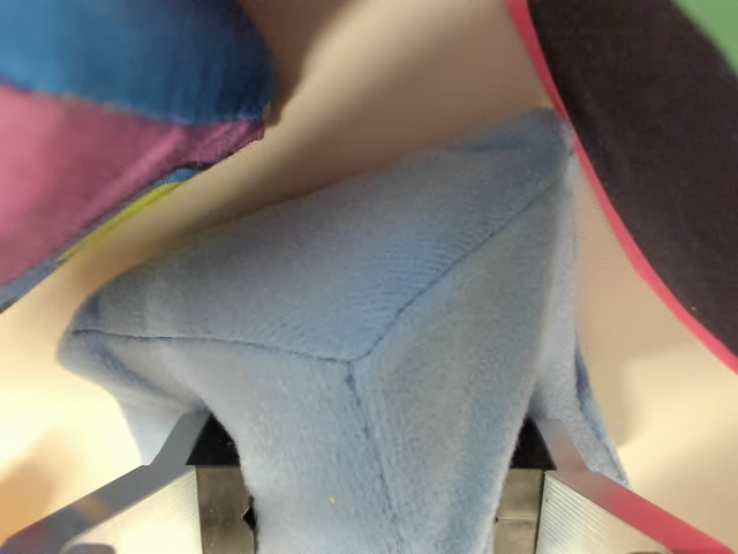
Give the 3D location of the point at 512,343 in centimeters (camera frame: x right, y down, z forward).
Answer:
(2.6, 1.3, 11.3)

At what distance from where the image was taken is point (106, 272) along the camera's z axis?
121 mm

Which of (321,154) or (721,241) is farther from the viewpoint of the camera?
(321,154)

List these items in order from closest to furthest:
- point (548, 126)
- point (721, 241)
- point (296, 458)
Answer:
point (721, 241) < point (296, 458) < point (548, 126)

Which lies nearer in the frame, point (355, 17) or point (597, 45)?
point (597, 45)

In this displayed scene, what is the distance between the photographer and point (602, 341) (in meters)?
0.123

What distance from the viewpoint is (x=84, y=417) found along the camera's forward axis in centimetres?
13.1

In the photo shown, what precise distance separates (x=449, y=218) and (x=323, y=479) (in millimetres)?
53

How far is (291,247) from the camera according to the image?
11.4 cm

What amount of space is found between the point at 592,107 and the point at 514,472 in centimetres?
6.9

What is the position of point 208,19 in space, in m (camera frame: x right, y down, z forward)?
(-0.019, -0.030, 0.067)

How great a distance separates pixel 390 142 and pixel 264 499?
71 mm

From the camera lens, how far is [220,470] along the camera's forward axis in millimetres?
112

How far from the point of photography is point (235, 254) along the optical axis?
118 mm

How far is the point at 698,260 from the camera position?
7.3cm

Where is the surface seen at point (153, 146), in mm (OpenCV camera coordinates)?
(-23, -13, 59)

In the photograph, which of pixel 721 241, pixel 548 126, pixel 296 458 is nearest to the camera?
pixel 721 241

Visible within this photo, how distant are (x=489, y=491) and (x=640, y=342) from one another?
0.149ft

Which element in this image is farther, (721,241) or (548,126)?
(548,126)

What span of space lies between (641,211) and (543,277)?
0.117 feet

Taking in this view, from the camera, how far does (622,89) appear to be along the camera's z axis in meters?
0.066

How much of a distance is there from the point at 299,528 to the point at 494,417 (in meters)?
0.042

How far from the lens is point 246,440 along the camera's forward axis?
10.8 centimetres
